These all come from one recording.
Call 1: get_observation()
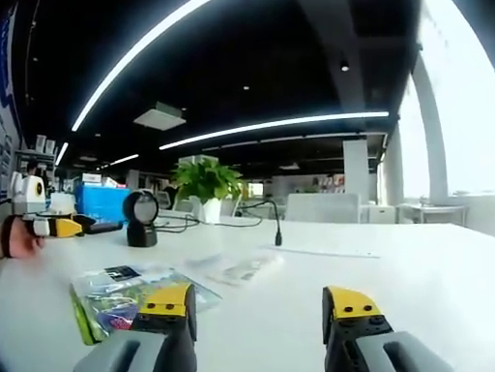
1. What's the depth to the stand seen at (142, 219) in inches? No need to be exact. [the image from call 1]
17 inches
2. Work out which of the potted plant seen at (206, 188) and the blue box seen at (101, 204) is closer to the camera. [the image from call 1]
the blue box
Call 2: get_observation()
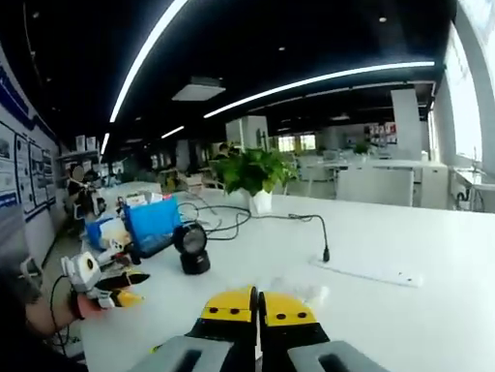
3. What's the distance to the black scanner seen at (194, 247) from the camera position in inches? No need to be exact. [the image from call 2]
20 inches
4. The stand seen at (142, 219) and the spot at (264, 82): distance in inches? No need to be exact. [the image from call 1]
124 inches
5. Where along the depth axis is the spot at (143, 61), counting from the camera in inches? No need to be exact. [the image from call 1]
94 inches
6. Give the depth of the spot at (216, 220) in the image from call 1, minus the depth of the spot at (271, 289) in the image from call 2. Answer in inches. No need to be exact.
24 inches
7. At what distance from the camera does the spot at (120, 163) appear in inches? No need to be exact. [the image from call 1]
224 inches
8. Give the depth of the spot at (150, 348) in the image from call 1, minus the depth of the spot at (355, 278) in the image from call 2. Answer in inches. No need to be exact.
-13 inches
